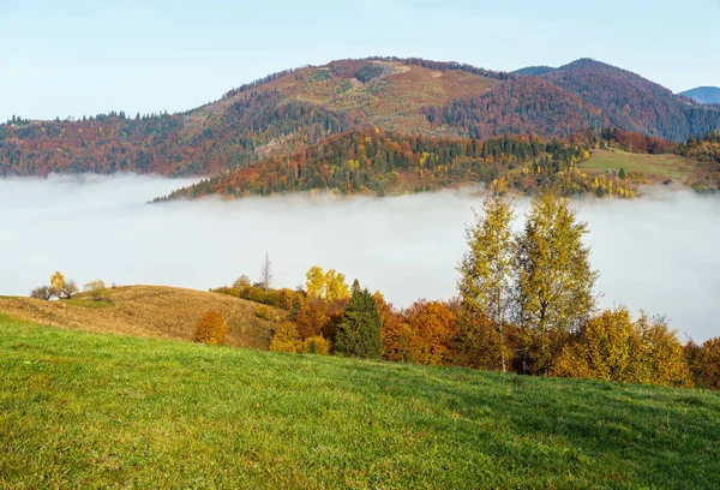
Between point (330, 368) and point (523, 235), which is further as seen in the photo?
point (523, 235)

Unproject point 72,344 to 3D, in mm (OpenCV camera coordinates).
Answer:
(-13098, 4512, 24125)

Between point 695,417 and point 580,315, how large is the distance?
19.5 metres

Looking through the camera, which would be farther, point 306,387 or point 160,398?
point 306,387

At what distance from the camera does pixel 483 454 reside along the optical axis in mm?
12367

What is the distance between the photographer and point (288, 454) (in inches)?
475

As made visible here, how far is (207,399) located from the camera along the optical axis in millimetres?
16297

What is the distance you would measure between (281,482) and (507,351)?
28.8 metres

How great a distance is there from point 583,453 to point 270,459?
24.8ft

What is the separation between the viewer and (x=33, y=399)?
14.5 m

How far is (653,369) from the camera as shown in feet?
134

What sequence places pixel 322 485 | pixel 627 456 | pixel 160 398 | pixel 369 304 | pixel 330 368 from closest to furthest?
1. pixel 322 485
2. pixel 627 456
3. pixel 160 398
4. pixel 330 368
5. pixel 369 304

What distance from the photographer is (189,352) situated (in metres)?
25.1

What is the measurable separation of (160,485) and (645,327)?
43.8 metres

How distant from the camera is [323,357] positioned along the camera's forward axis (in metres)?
29.3

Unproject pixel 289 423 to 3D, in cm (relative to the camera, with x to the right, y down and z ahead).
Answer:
(-191, 484, 1438)

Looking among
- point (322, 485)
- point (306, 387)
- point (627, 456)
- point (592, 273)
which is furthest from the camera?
point (592, 273)

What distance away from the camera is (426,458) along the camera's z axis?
12156 millimetres

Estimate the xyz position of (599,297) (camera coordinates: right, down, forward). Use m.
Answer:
(16.27, 3.55, 35.97)

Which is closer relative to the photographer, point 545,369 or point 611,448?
point 611,448

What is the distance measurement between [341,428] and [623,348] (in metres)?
32.9

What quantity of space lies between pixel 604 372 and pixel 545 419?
2581 centimetres

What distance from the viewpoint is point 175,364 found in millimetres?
21141
